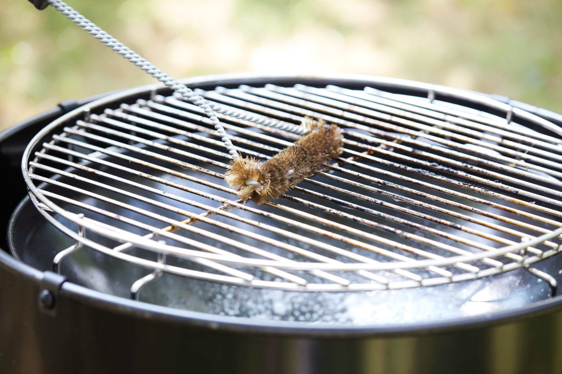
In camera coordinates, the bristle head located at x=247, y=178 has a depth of 0.71 metres.
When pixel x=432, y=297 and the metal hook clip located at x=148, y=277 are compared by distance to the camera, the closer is the metal hook clip located at x=148, y=277.
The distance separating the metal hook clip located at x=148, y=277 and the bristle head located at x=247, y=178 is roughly 0.11 metres.
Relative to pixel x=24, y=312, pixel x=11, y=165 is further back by 0.19 metres.
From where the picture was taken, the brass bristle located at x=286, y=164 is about 0.74 metres away.
